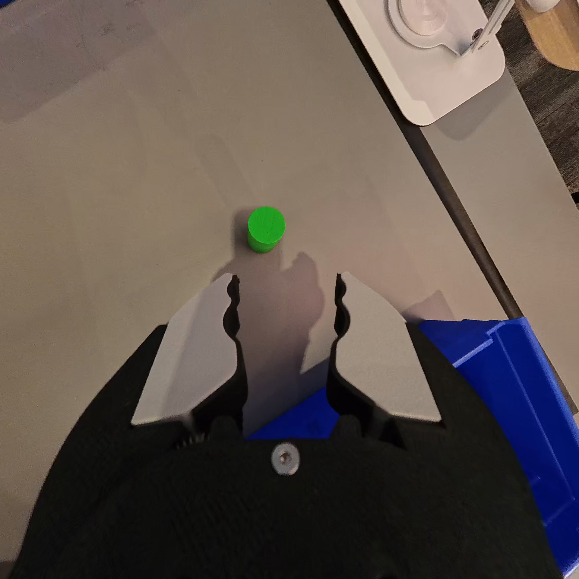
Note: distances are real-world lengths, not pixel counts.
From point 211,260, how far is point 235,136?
13.1cm

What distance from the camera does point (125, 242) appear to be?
0.771 feet

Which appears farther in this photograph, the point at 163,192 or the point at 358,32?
the point at 358,32

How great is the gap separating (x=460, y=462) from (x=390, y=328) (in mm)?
44

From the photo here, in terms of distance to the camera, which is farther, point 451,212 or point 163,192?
point 451,212

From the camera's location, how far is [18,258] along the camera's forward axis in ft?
0.719

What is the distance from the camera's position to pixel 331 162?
10.70 inches

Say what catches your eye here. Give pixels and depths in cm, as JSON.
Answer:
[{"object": "grey table", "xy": [125, 188], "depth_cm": 23.5}, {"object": "green cylinder pillar", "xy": [265, 229], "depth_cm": 20.0}]

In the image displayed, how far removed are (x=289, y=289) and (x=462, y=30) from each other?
37.4cm

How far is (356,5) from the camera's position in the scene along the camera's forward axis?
0.271 metres

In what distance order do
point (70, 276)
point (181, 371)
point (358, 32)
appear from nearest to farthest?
point (181, 371), point (70, 276), point (358, 32)

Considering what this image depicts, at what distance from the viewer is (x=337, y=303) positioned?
0.128 metres

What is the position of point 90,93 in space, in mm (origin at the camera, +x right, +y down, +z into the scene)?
(-187, -184, 228)

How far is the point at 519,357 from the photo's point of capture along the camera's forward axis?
0.697 feet

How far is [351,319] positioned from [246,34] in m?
0.328

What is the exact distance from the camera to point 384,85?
0.285 metres

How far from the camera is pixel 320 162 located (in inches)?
10.61

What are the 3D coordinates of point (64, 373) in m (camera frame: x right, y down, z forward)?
(-0.209, 0.078, 0.227)
